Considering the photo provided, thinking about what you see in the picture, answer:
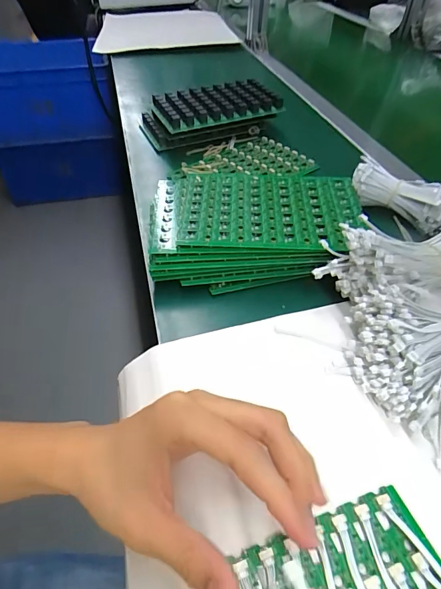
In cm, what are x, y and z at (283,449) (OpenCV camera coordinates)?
(3.3, 8.1, 20.6)

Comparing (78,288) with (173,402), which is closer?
(173,402)

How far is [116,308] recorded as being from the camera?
6.694ft

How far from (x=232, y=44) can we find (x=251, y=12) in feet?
1.220

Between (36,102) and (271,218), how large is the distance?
1.413 m

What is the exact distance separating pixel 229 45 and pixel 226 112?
44.2cm

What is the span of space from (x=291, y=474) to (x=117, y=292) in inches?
75.89

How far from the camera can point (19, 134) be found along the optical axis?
1427 millimetres

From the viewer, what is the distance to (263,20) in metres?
1.145

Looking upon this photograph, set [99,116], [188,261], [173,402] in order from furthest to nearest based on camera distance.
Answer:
[99,116] > [188,261] > [173,402]

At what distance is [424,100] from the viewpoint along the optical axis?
110.6 centimetres

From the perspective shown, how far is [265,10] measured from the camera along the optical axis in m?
1.091

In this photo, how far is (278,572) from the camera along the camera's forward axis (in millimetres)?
224

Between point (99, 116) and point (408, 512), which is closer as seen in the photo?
point (408, 512)

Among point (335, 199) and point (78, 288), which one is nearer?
point (335, 199)

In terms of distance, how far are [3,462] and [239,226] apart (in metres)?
0.264

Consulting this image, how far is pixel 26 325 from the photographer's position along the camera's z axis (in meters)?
2.069

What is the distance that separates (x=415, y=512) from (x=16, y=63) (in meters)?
1.630

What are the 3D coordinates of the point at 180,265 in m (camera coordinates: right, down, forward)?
(-0.038, -0.028, 0.354)

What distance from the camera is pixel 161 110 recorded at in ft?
1.786

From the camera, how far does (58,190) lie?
5.442ft

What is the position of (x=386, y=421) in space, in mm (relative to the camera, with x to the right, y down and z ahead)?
(120, 91, 287)

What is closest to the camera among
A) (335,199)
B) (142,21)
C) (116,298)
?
(335,199)
